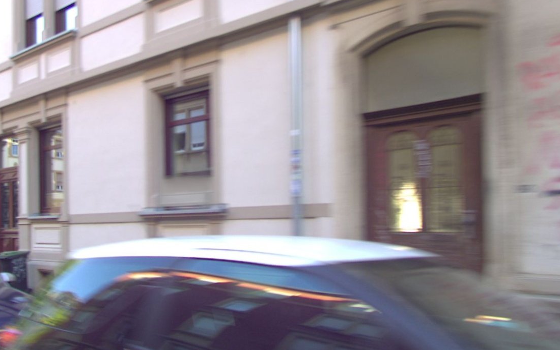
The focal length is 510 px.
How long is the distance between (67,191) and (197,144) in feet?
8.75

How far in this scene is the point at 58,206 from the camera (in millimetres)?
9576

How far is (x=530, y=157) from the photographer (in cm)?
519

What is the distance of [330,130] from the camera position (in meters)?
6.22

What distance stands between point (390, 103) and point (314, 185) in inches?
65.8

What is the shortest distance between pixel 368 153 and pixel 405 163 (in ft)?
1.34

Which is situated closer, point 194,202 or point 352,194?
point 352,194

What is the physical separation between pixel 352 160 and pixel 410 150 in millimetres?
611

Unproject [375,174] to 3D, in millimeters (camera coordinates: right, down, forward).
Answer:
(1056, 4, 6064)

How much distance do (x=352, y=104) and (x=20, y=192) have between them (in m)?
7.18

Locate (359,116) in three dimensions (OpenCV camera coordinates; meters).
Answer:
(0.88, -0.64, 6.10)

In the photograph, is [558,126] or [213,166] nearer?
[558,126]

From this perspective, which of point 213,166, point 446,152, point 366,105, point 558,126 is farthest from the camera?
point 213,166

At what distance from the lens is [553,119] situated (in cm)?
512

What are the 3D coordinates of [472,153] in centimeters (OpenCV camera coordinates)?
(191, -19, 560)

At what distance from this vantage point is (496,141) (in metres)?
5.33

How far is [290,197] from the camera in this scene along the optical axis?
6469 mm

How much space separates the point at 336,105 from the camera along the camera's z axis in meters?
6.22

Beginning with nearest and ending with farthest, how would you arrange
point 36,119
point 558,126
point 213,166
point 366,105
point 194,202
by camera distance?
point 558,126 → point 366,105 → point 213,166 → point 194,202 → point 36,119

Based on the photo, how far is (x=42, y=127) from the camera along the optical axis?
9.39m

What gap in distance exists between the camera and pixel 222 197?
6966mm

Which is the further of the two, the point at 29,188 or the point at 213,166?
the point at 29,188

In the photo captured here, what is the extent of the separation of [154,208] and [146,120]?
1.36 m
